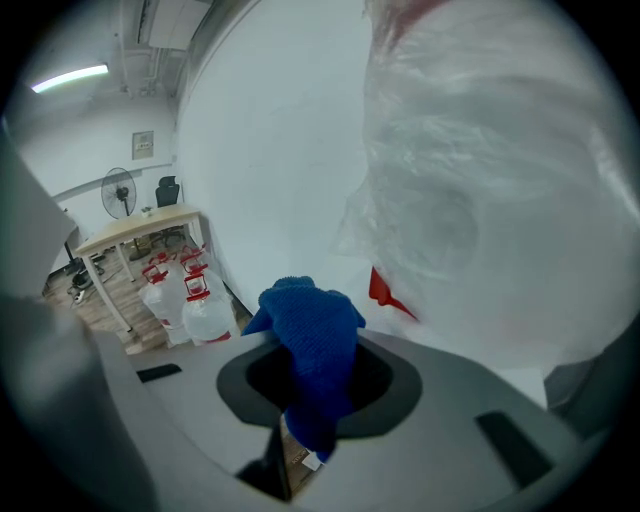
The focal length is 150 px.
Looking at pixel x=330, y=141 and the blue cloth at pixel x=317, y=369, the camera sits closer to the blue cloth at pixel x=317, y=369.
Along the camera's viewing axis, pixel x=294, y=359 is 6.8 cm out.
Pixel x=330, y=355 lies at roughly 6.6 cm from the camera.
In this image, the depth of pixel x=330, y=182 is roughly 30.0 cm.
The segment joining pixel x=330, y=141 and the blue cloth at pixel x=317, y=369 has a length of 35.3 cm.
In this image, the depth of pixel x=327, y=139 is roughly 27.2 cm.
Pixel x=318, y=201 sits 33.2 cm from the camera.
